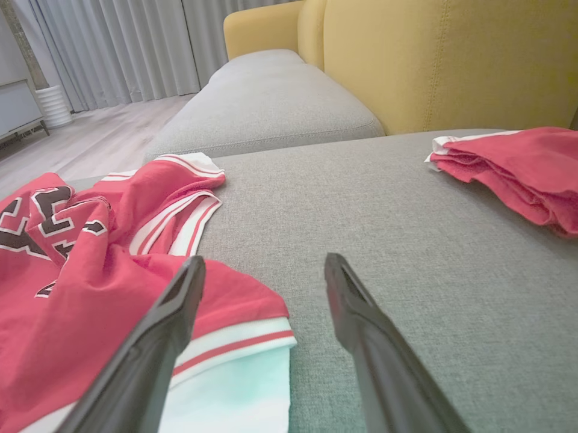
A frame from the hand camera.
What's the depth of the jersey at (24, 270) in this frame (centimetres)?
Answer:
around 20.8 cm
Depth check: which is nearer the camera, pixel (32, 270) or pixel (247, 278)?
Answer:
pixel (247, 278)
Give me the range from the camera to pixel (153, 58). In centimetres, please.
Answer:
around 342.7 cm
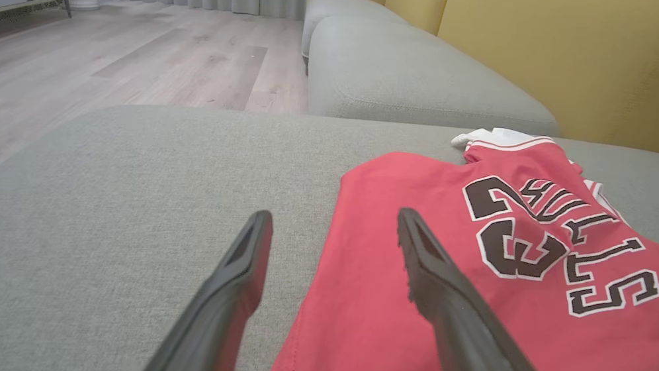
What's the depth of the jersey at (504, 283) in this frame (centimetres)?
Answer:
around 21.4 cm
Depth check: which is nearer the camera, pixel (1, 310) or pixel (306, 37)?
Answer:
pixel (1, 310)
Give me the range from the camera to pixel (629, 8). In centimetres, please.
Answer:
around 65.3 cm
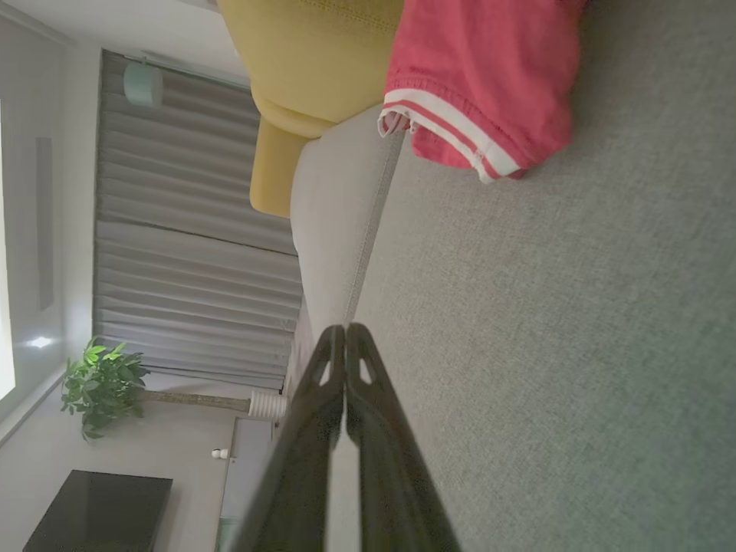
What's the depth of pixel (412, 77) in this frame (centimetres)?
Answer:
around 22.6 cm
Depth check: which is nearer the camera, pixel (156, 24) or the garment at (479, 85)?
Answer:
the garment at (479, 85)
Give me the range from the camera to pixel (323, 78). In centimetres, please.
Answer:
around 79.9 cm
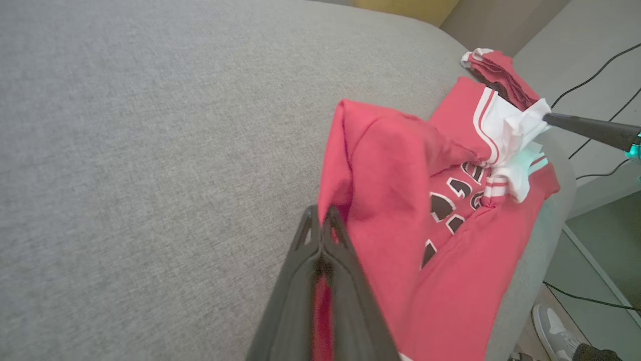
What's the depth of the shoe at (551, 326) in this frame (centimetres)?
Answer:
around 68.7 cm
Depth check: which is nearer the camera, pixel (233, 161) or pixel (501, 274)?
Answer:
pixel (233, 161)
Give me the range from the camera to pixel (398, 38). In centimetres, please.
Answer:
around 36.7 cm
